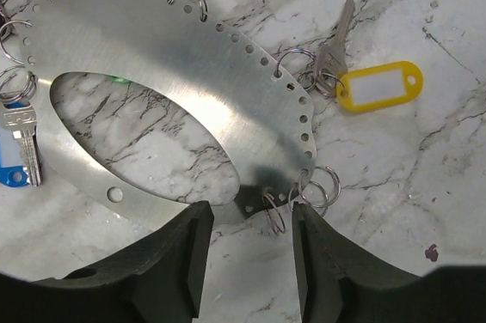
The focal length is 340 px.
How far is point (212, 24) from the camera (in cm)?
17.7
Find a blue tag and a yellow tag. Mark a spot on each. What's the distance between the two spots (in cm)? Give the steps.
Blue tag: pixel (8, 164), depth ~ 18.6 cm
Yellow tag: pixel (392, 84), depth ~ 18.1 cm
Gap in the image plane ~ 21.7 cm
Depth gap = 18.6 - 18.1 = 0.5 cm
Straight-line distance = sqrt(gap in the image plane**2 + depth gap**2) = sqrt(21.7**2 + 0.5**2) = 21.7 cm
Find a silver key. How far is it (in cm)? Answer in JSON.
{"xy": [19, 120], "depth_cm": 18.7}
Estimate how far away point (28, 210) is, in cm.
18.9
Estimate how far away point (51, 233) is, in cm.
19.0
